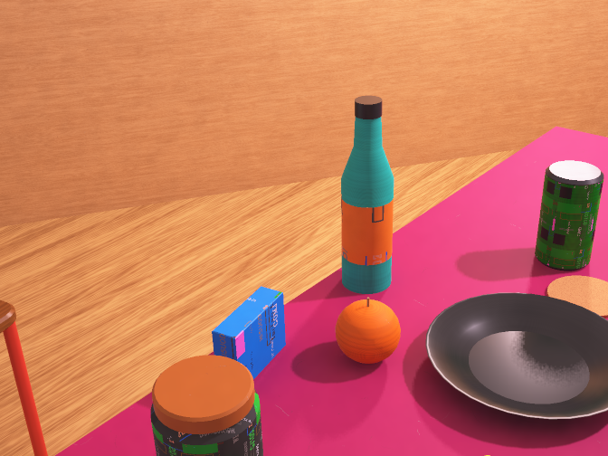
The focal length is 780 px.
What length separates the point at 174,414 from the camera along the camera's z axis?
52.6 centimetres

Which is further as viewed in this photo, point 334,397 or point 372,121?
point 372,121

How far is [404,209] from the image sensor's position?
293.9cm

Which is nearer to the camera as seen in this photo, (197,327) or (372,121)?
(372,121)

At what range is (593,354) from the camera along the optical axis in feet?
2.640

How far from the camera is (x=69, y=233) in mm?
2841

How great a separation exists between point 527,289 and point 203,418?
528 millimetres

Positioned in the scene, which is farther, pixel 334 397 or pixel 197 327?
pixel 197 327

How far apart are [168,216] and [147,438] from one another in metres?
2.262

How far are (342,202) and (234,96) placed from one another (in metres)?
2.120

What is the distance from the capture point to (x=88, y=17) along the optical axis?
8.737 ft

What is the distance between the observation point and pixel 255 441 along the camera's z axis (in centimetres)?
55.8

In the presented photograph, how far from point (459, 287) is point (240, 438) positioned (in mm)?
466

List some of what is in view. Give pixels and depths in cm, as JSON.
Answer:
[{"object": "jar", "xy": [206, 409], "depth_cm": 53.0}, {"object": "coaster", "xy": [589, 294], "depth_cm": 90.9}, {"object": "box", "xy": [253, 331], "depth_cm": 77.2}, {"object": "plate", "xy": [533, 356], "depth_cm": 81.1}]

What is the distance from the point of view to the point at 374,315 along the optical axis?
78.5 centimetres

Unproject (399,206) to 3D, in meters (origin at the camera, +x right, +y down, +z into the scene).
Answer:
(0.361, -0.081, 2.960)

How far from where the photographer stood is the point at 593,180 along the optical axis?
0.909 metres

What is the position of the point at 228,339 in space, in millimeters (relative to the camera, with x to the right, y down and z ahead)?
(-73, 107, 747)
